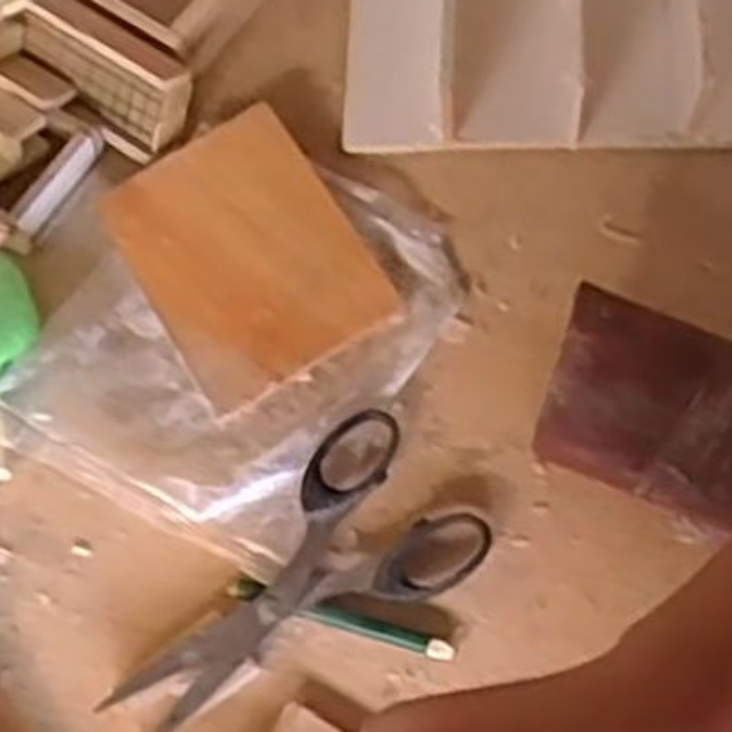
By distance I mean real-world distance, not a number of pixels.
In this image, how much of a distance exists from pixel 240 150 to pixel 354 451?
5.84 inches

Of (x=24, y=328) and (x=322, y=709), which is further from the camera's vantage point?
(x=24, y=328)

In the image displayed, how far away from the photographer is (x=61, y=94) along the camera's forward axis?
23.54 inches

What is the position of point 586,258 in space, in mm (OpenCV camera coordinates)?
(96, -47, 550)

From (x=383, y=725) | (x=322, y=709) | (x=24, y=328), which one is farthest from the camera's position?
(x=24, y=328)

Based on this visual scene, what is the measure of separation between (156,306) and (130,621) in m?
0.133

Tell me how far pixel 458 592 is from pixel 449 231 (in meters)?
0.162

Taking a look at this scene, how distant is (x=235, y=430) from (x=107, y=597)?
0.082 m

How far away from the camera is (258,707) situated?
0.491 meters

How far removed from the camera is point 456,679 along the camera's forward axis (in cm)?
48.9

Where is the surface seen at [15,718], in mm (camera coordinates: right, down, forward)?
(-132, 133, 498)

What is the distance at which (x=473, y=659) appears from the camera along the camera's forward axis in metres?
0.490

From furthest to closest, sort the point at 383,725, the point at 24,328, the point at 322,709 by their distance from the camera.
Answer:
1. the point at 24,328
2. the point at 322,709
3. the point at 383,725

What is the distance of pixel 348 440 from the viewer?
53.0cm

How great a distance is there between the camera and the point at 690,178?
22.18 inches

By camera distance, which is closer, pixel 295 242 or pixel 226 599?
pixel 226 599

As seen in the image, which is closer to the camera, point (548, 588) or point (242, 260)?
point (548, 588)

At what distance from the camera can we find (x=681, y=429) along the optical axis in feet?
1.584

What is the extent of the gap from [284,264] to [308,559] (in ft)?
0.423

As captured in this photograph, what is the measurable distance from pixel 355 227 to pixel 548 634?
0.194m

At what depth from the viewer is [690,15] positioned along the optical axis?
554 mm

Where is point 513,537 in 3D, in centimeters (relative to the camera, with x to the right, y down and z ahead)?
(5.9, 6.8, 50.6)

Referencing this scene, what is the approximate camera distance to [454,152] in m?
0.575
